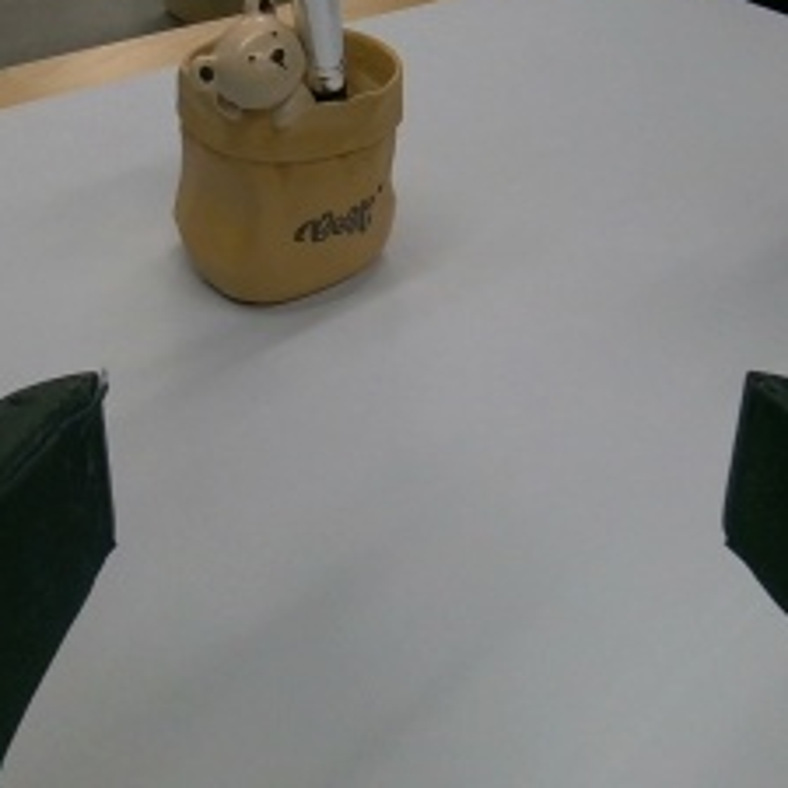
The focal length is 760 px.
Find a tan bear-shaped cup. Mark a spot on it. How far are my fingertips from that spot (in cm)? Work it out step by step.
Where the fingertips would meet: pixel (405, 418), depth ~ 11.4 cm
Tan bear-shaped cup: pixel (285, 201), depth ~ 25.6 cm
Forward = object depth - fingertip depth = 25.6 - 11.4 = 14.2 cm
Right of the fingertips ~ -2.8 cm
Down from the fingertips ~ -6.4 cm
Total distance = sqrt(forward**2 + right**2 + down**2) = sqrt(14.2**2 + (-2.8)**2 + (-6.4)**2) = 15.8 cm
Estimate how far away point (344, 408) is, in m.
0.25
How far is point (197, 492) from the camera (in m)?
0.23
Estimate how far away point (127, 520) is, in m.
0.22
